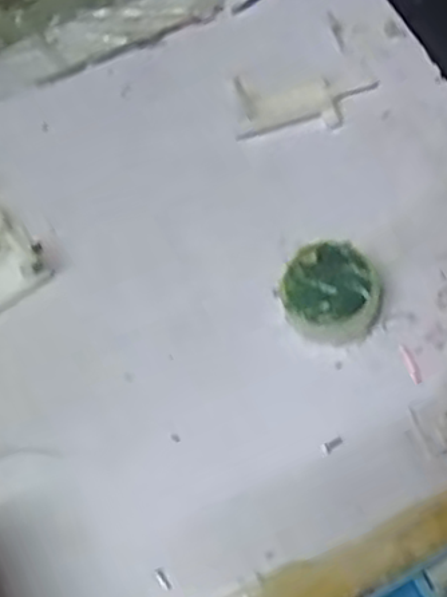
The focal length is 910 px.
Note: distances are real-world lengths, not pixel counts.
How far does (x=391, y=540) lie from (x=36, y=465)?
12.7 centimetres

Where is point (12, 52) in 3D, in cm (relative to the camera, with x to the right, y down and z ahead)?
(-9.0, -10.6, 40.8)

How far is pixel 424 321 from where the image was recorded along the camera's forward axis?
312 millimetres

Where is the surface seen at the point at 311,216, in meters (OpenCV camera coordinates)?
(0.033, -0.031, 0.339)

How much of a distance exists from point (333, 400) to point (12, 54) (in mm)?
216

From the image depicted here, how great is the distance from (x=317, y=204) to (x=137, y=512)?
12.9 centimetres

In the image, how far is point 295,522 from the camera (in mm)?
285

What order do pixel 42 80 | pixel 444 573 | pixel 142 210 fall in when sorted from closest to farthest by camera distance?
pixel 444 573
pixel 142 210
pixel 42 80

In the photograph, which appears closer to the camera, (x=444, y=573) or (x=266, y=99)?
(x=444, y=573)

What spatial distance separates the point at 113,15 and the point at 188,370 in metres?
0.176

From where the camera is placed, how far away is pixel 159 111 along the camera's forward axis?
1.243ft

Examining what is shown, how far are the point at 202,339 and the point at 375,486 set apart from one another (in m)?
0.080

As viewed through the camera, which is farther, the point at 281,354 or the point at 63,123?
the point at 63,123

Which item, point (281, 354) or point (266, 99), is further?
point (266, 99)

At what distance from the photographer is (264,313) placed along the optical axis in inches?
12.75

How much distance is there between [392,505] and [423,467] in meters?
0.016

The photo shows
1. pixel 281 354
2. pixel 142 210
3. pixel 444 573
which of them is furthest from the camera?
pixel 142 210

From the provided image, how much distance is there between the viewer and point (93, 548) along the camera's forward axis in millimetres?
295

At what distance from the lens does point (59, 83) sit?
15.46 inches

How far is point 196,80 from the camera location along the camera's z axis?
0.383m

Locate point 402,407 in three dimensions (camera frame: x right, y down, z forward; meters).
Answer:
(0.059, 0.036, 0.298)

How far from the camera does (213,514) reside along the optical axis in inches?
11.44

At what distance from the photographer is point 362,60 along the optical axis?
37.3cm
